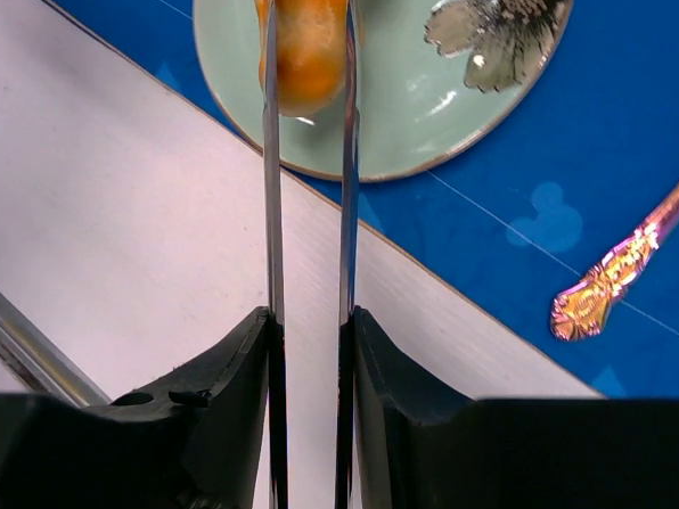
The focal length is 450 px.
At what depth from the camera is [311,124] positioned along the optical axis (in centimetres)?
24.9

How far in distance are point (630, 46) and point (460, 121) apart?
0.084 m

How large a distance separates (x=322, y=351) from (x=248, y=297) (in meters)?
0.057

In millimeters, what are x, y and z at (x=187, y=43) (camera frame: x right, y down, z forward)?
(-96, -133, 282)

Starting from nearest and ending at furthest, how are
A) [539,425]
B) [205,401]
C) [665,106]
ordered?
[539,425] < [205,401] < [665,106]

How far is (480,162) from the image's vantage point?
235 millimetres

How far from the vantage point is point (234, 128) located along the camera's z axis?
0.277 metres

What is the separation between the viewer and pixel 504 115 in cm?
21.7

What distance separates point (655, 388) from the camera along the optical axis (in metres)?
0.216

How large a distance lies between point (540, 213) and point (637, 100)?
0.220 feet

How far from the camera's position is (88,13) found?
303 millimetres

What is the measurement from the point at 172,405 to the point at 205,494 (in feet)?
0.049

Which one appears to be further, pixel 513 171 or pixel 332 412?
pixel 332 412

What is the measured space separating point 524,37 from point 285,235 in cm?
16.1

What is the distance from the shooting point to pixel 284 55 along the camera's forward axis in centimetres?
18.3

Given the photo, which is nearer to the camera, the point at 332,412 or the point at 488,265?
the point at 488,265

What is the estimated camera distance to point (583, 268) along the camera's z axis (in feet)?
0.734

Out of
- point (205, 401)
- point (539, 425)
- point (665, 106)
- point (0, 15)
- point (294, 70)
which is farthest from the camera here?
point (0, 15)

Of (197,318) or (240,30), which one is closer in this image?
(240,30)

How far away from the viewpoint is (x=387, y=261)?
25.2cm

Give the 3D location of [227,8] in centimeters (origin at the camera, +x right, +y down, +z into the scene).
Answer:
(-6.5, -14.3, 26.0)

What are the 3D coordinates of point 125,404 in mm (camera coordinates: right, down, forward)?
(-34, 24, 68)

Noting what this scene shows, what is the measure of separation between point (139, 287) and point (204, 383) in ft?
0.800
